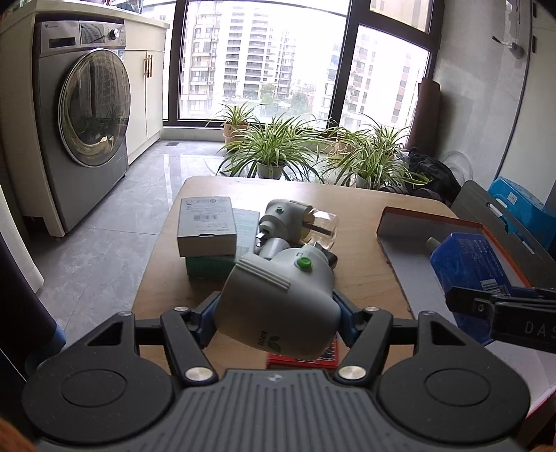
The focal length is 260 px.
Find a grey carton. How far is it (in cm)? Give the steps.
Position in the image: (206, 226)
Edges: (177, 228), (235, 225)
Span in the image = √((235 − 177)² + (228 − 225)²) = 58 px
True span ≈ 5.7 cm
Distance from the camera = focal length × true span ÷ span in the image = 260 × 5.7 ÷ 58 = 25.6 cm
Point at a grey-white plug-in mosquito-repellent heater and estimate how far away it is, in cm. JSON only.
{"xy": [278, 299], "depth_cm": 10.9}
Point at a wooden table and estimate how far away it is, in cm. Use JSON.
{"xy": [354, 208], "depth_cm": 43.1}
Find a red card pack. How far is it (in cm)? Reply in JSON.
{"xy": [303, 358], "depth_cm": 11.5}
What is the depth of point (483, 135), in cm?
108.4
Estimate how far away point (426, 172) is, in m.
1.263
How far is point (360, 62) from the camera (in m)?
1.494
